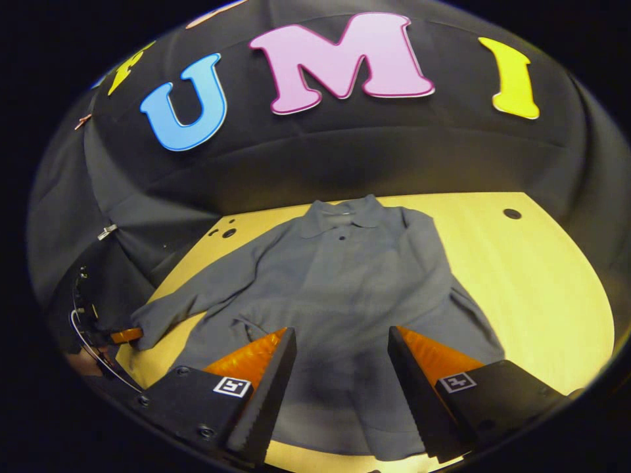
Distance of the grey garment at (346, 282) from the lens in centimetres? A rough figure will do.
around 35 centimeters
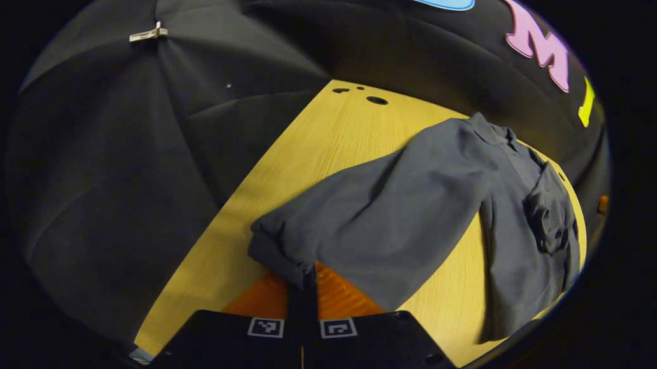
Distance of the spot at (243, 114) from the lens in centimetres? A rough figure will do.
around 48 centimeters
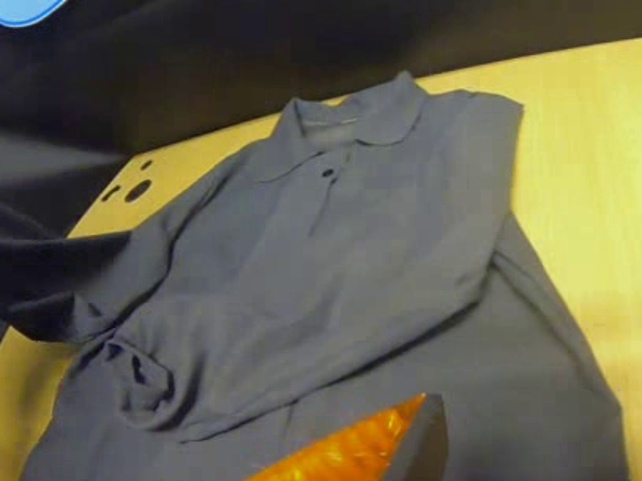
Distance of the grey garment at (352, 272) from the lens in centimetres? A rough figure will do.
around 39 centimeters
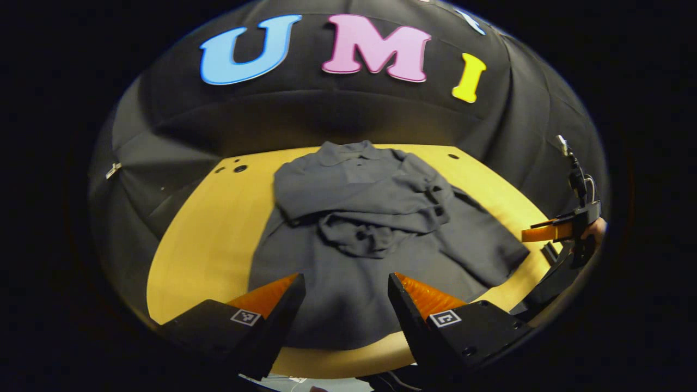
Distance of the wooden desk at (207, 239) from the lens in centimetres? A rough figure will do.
around 26 centimeters
